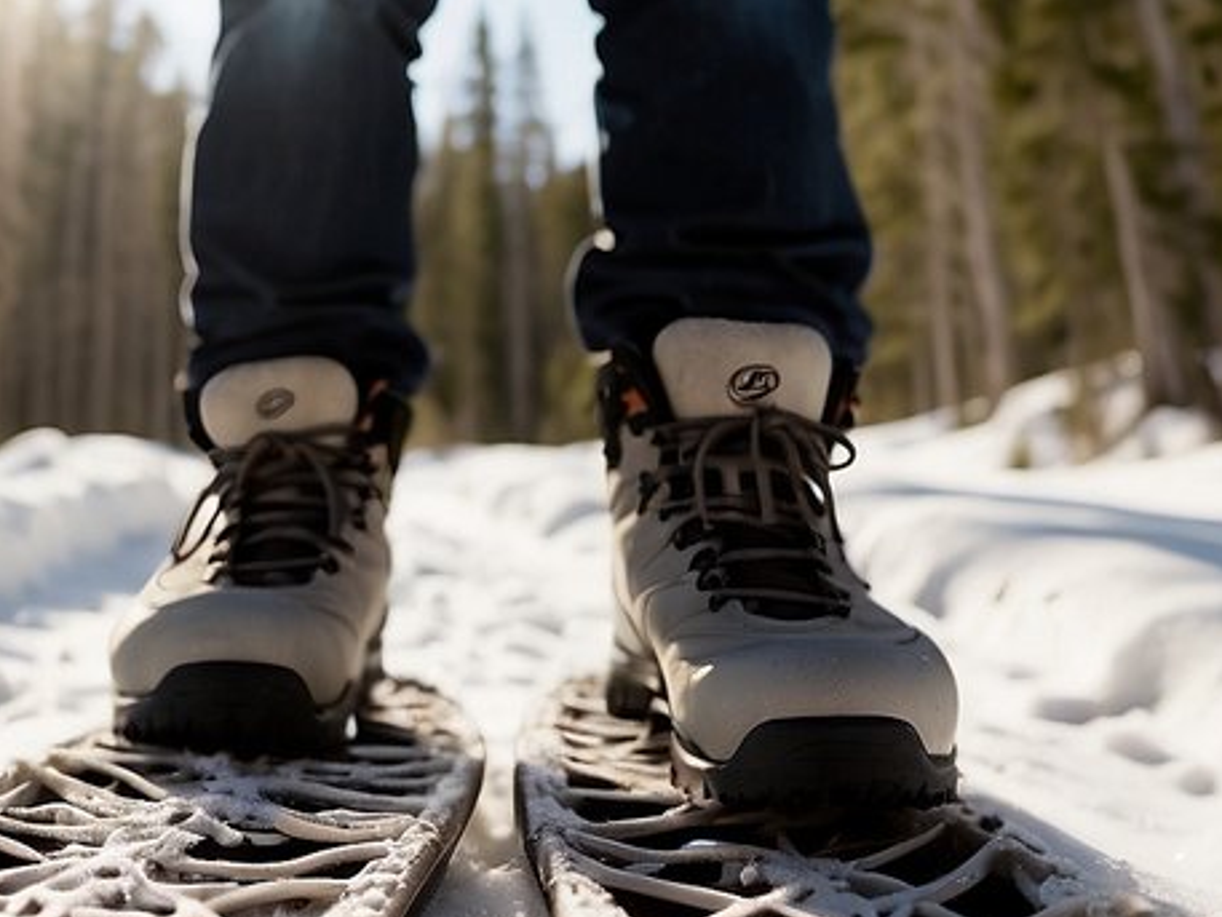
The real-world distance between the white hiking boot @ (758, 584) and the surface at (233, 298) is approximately 12.9 inches.
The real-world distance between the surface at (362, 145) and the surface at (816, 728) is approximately 15.7 inches.
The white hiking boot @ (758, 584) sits 25.8 inches from the camera.
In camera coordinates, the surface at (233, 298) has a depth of 32.2 inches.
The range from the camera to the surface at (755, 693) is 23.0 inches.
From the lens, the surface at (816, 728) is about 22.8 inches away.
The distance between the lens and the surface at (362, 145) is 31.9 inches.
